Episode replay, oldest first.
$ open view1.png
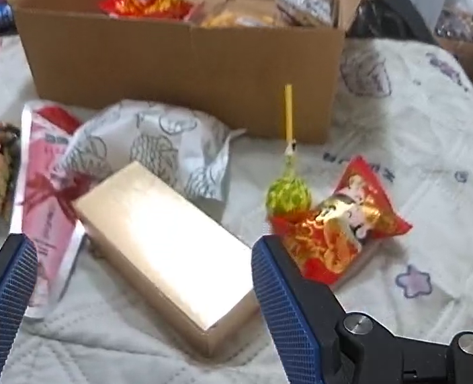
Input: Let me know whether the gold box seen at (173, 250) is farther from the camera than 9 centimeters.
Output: yep
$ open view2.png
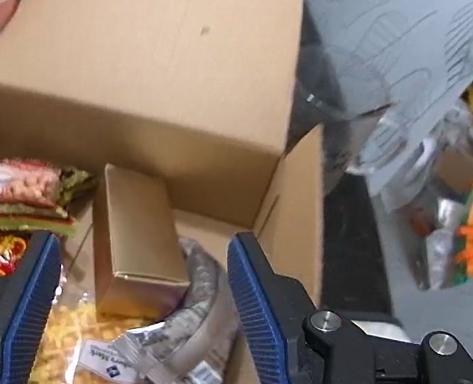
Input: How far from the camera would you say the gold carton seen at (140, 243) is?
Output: 23.5 centimeters
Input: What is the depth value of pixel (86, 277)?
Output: 26.9 centimeters
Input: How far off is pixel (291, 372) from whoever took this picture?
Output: 7.2 centimeters
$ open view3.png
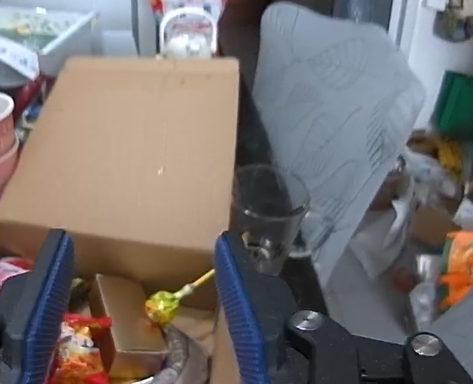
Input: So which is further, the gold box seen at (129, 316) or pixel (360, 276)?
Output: pixel (360, 276)
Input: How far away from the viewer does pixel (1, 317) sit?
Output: 7.6 centimeters
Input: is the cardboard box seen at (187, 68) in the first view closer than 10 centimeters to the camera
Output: nope
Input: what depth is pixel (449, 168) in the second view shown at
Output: 130.0 centimeters
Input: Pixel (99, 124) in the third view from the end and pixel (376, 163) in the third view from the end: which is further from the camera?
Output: pixel (376, 163) in the third view from the end
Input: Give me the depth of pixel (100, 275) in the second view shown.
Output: 23.2 centimeters
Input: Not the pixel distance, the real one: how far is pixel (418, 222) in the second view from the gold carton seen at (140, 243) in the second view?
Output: 128.7 centimeters
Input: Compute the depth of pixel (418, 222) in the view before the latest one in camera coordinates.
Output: 132.3 centimeters
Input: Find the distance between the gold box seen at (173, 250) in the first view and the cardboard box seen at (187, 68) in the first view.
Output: 12.0 centimeters
